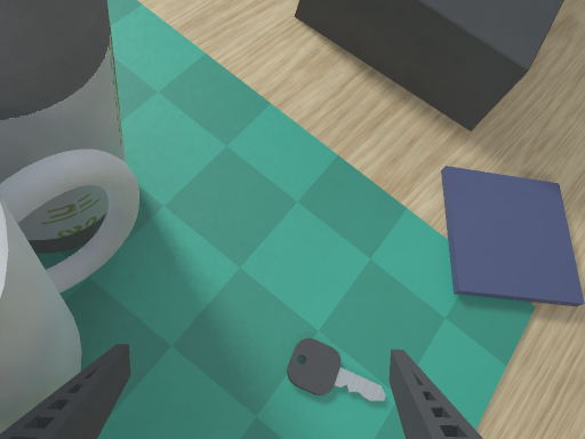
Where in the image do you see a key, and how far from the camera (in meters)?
[327,372], 0.221 meters

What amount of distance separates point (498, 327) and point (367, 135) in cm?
11.9

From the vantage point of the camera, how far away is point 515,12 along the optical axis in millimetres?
270

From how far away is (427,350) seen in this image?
9.41 inches

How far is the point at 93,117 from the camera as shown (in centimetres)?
15.9

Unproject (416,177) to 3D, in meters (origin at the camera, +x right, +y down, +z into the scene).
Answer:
(0.067, -0.022, 0.280)

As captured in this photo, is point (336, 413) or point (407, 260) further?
point (407, 260)

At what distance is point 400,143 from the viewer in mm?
287

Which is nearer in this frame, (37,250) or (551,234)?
(37,250)

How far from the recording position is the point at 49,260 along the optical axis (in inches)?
8.54

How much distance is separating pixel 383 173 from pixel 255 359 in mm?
119

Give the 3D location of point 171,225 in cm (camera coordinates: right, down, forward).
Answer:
(-5.4, 0.3, 23.5)

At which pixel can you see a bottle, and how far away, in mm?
[58, 106], 141 mm

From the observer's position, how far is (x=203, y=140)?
257 mm

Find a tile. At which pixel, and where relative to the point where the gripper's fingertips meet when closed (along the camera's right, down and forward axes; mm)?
(509, 238), offset (122, -36, 102)

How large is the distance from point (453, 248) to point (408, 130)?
0.073 metres

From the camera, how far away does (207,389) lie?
21.0cm

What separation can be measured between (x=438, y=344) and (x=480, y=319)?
27mm

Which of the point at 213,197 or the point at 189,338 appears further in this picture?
the point at 213,197

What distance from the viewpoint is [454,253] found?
0.848 feet
